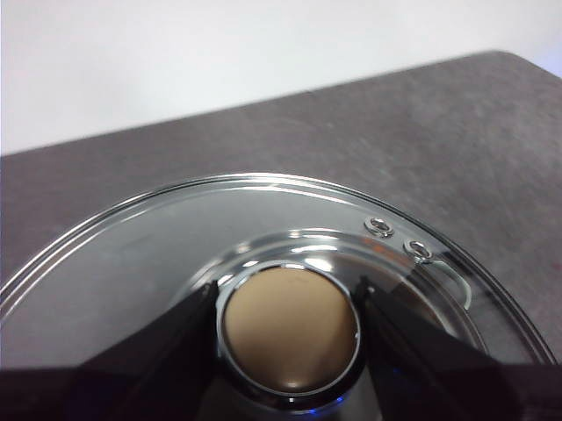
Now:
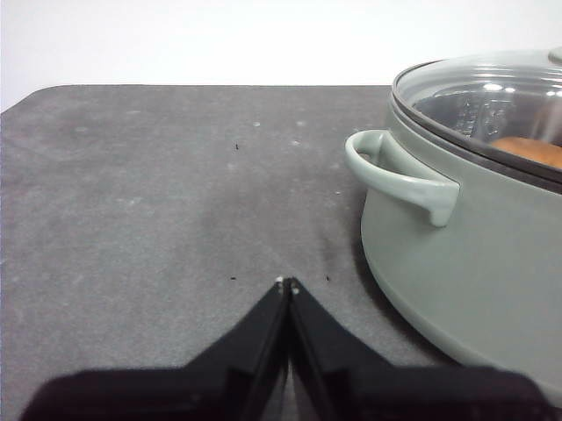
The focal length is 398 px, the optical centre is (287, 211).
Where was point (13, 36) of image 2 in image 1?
out of view
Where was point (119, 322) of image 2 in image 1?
out of view
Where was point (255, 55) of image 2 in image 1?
[39, 118]
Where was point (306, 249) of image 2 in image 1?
out of view
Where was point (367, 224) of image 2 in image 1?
out of view
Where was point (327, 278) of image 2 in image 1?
out of view
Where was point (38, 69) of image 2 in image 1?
out of view
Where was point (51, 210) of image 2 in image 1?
out of view
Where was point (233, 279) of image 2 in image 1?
out of view
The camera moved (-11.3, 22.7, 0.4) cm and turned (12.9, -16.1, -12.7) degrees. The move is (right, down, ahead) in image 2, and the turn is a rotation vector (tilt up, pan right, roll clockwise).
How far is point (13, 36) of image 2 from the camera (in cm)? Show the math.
Same point in image 1: out of view, so can't triangulate
Estimated depth ≈ 66.7 cm
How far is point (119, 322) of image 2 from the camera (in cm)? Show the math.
Same point in image 1: out of view, so can't triangulate
Estimated depth ≈ 26.5 cm
